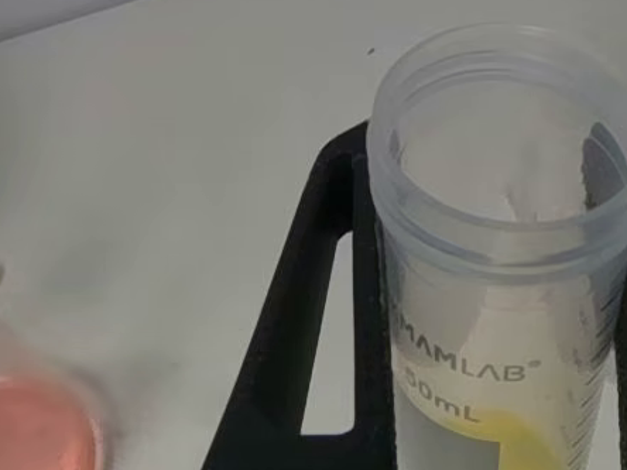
point (263,144) distance from viewpoint	0.39 metres.
point (20,371) distance from viewpoint	0.35 metres.
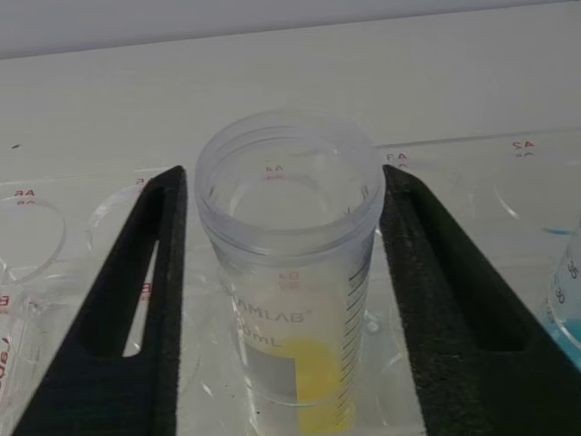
point (428,41) distance from viewpoint	0.33 metres.
point (496,33) distance from viewpoint	0.33 metres.
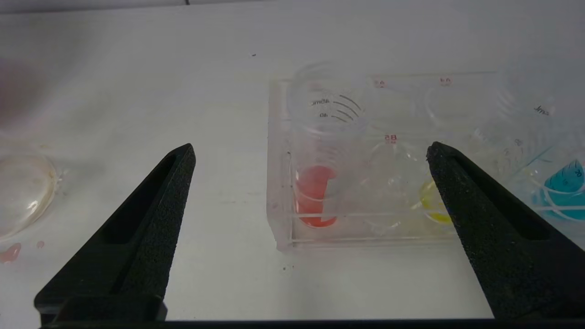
point (490,186) distance from viewpoint	0.09 metres.
point (146,190) distance from viewpoint	0.09 metres.
